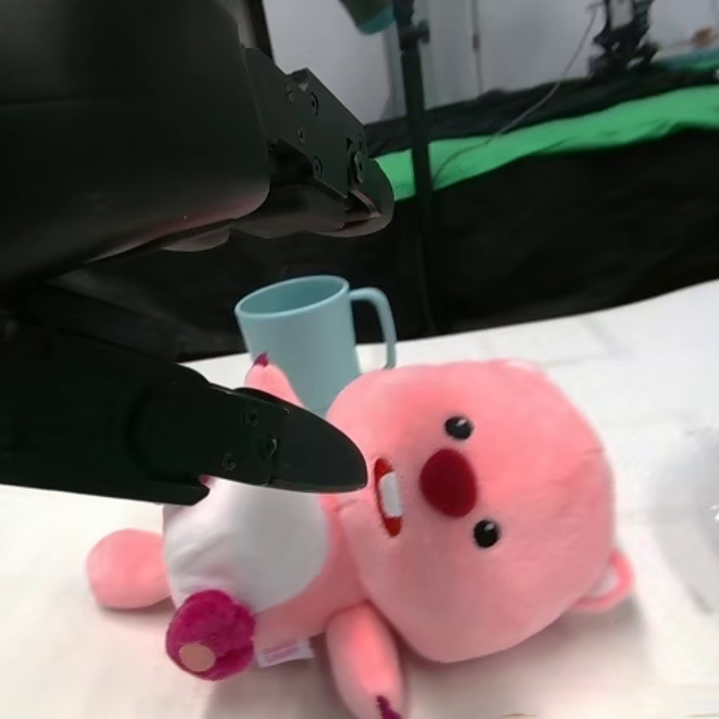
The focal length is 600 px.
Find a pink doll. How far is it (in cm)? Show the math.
Position in the image: (474, 539)
Opposite edges: (170, 654), (595, 436)
Apparent size = √((595 − 170)² + (654 − 436)²) = 478 px
Real size ≈ 17.2 cm
Depth = focal length × real size ÷ apparent size = 600 × 17.2 ÷ 478 = 21.6 cm
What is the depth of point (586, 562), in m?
0.209
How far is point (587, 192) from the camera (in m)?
0.753
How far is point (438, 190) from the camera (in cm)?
78.3
